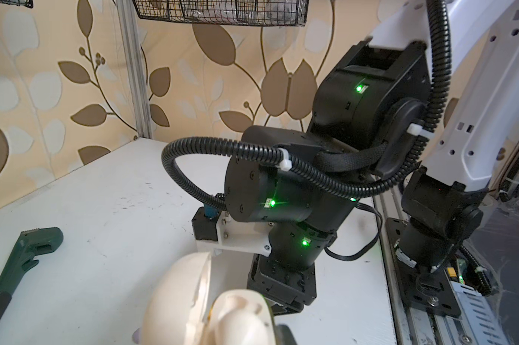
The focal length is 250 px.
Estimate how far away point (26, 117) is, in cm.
53.0
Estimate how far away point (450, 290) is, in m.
0.36
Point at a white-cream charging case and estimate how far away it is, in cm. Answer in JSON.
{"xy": [230, 341], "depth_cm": 6.3}
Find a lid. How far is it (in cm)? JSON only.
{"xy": [173, 325], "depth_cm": 6.9}
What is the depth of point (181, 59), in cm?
72.5
